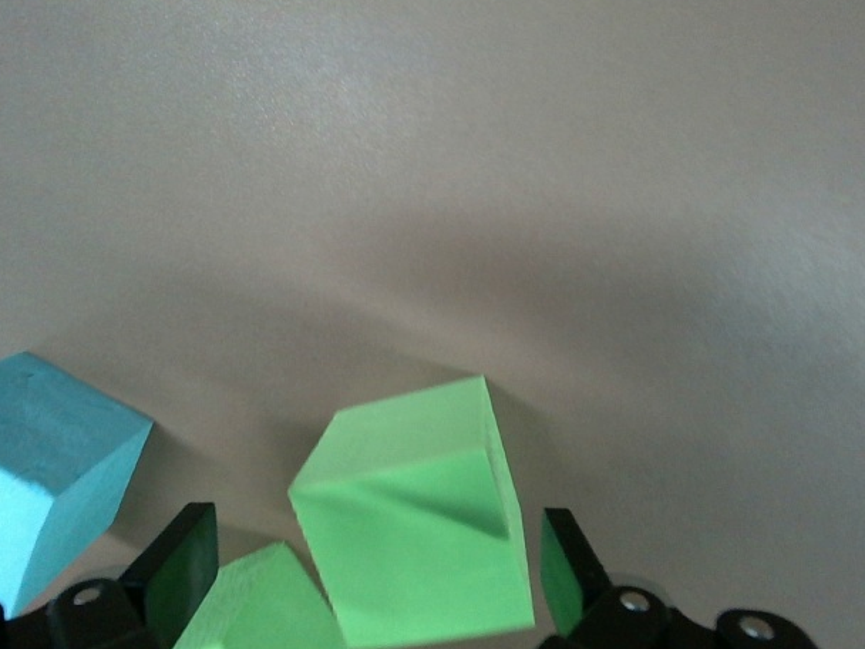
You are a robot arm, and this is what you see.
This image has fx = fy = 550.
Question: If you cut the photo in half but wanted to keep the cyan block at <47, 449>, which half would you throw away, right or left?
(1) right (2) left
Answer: 1

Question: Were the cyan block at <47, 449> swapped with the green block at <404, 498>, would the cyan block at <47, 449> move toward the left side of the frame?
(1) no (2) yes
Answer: 1

